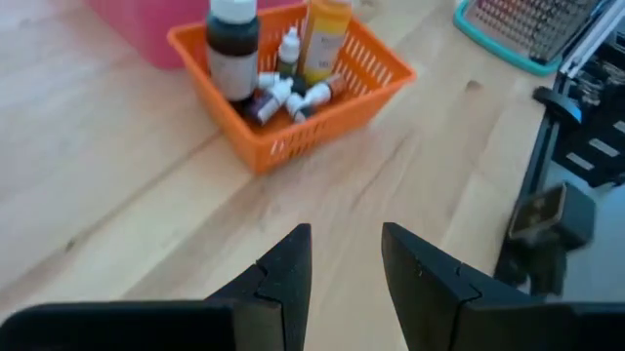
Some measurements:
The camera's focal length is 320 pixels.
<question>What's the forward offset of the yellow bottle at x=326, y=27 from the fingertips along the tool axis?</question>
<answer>Close to 16.9cm.</answer>
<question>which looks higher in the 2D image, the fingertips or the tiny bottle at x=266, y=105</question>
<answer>The tiny bottle at x=266, y=105 is higher in the 2D image.</answer>
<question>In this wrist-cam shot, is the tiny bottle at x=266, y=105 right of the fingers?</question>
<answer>nope</answer>
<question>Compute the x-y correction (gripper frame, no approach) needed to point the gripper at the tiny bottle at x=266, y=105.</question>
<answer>The gripper should go 4.9cm to the left and 2.5cm up.</answer>
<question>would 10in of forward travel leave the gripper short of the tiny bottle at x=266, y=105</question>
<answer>nope</answer>
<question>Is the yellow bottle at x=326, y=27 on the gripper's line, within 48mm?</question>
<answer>nope</answer>
